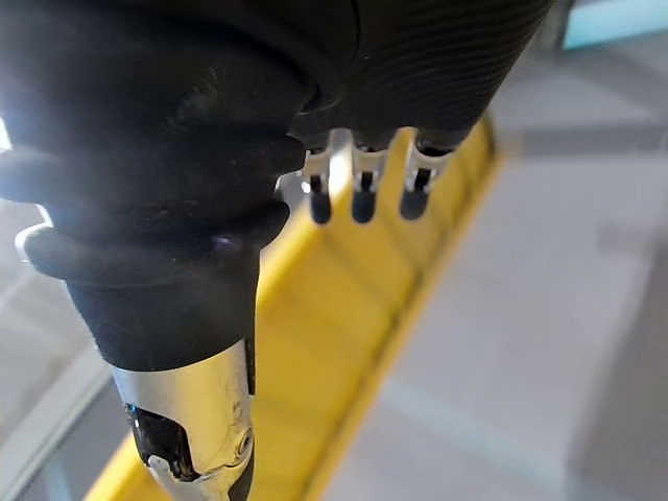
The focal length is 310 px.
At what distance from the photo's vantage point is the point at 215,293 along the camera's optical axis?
0.203 ft

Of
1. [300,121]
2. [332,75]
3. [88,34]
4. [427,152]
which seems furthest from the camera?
[427,152]

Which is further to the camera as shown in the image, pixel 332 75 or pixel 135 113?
pixel 332 75

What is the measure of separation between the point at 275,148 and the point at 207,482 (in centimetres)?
8.2

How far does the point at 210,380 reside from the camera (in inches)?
2.74

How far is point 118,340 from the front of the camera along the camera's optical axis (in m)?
0.062

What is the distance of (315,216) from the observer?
17.8cm

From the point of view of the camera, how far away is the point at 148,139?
44 mm

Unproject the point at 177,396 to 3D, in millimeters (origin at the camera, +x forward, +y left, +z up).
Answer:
(68, 32, -29)

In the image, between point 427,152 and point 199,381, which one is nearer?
point 199,381

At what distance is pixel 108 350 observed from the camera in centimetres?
6.4

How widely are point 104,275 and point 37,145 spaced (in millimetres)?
21

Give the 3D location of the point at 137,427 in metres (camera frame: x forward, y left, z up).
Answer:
(0.073, 0.044, -0.038)

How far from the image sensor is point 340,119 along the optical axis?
90 millimetres

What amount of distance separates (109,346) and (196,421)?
2.6 cm

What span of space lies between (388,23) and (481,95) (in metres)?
0.034

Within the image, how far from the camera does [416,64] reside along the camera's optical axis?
6.9 cm

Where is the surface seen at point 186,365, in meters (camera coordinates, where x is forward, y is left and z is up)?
(0.066, 0.029, -0.022)

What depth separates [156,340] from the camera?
2.45 inches

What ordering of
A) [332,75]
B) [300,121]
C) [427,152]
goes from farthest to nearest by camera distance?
[427,152]
[300,121]
[332,75]

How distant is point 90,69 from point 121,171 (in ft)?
0.041

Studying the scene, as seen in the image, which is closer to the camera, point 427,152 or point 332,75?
point 332,75

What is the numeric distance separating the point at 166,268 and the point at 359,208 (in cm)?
15.3
